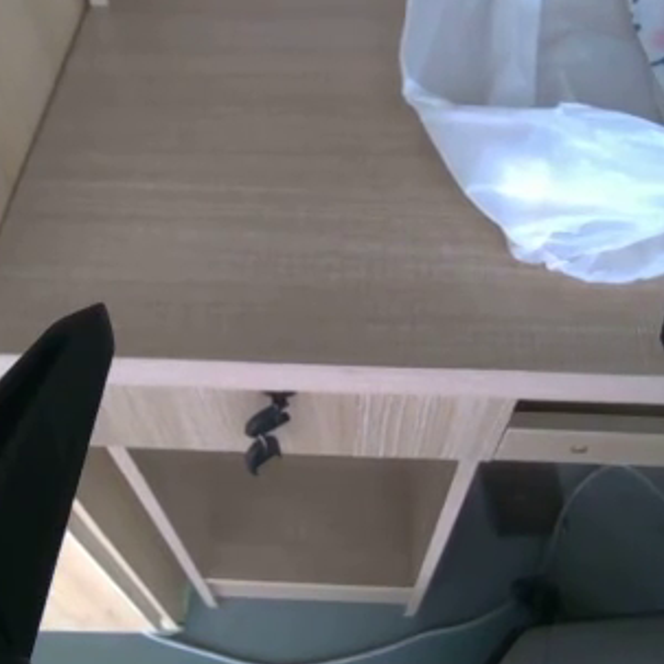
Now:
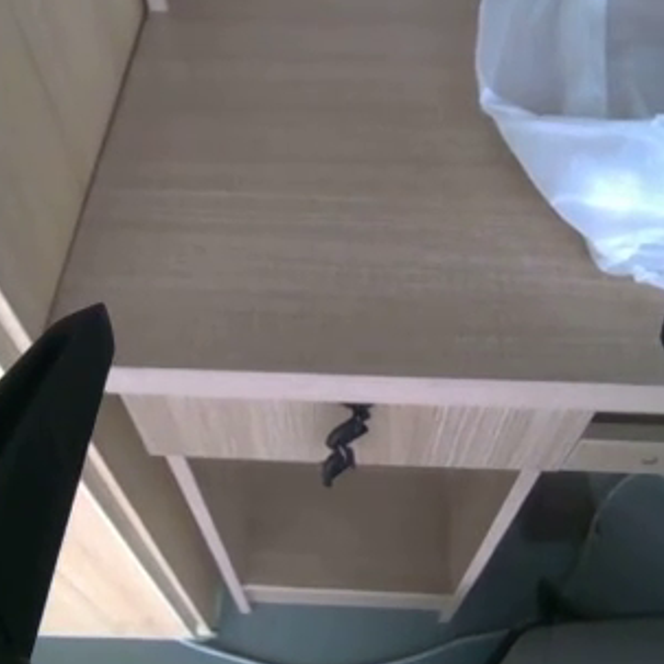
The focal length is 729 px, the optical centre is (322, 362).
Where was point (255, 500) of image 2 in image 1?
[220, 495]
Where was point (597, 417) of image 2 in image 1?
[520, 405]
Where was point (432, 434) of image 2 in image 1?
[359, 424]
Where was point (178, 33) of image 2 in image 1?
[117, 28]
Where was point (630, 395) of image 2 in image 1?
[550, 383]
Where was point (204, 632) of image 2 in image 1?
[169, 626]
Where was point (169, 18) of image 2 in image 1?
[109, 13]
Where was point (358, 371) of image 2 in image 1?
[277, 359]
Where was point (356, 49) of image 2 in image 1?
[293, 42]
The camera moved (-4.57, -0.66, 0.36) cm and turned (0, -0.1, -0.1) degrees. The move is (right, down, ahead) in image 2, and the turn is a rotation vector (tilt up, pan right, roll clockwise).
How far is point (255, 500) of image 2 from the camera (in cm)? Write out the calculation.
Same point in image 1: (220, 495)
Lens distortion: small
Corrected for the turn = (220, 495) rotated by (0, 0.1, 0.1) degrees = (221, 495)
Parallax in x = 221 - 255 = -34 px
Pixels from centre = 221 - 322 = -101 px
Depth = (focal length · move right - pixels from centre · move ahead) / parallax = (729 · (-4.57) - (-101) · 0.36) / (-34) = (-3331.53 - (-36.36)) / (-34) = -3295.17 / (-34) = 96.9 cm
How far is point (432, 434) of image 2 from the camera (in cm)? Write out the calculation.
Same point in image 1: (359, 424)
Lens distortion: small
Corrected for the turn = (359, 424) rotated by (0, 0.1, 0.1) degrees = (360, 424)
Parallax in x = 360 - 432 = -72 px
Pixels from centre = 360 - 322 = 38 px
Depth = (focal length · move right - pixels from centre · move ahead) / parallax = (729 · (-4.57) - 38 · 0.36) / (-72) = (-3331.53 - 13.68) / (-72) = -3345.21 / (-72) = 46.5 cm
